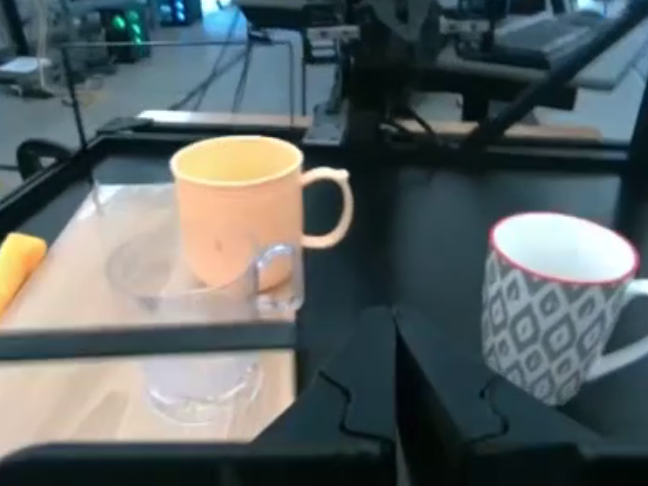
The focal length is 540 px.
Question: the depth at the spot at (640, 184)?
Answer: Approximately 65.0 centimetres.

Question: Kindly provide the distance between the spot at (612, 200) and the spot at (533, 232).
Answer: Approximately 33.7 centimetres.

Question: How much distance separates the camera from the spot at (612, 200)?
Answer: Approximately 61.0 centimetres.

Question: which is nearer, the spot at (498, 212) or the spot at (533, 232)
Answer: The spot at (533, 232).

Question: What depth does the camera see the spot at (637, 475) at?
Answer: Approximately 3.5 centimetres.

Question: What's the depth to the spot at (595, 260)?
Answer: Approximately 31.3 centimetres.

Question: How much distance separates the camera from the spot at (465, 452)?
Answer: Approximately 6.0 centimetres.

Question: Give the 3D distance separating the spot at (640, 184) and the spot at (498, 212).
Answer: Approximately 21.3 centimetres.

